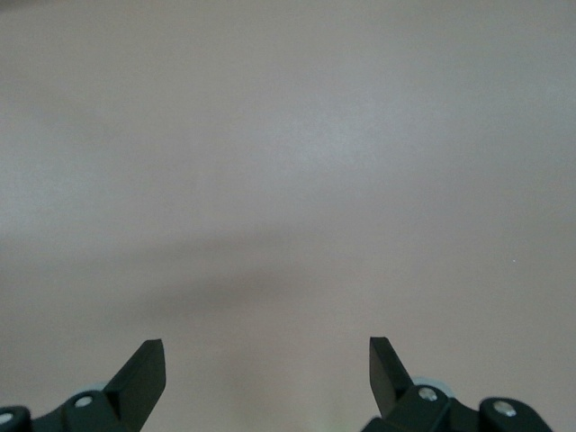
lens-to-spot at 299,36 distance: 59.9 cm.
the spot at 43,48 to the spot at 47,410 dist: 69.1 cm.
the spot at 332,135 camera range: 62.1 cm.
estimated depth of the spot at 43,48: 60.7 cm.
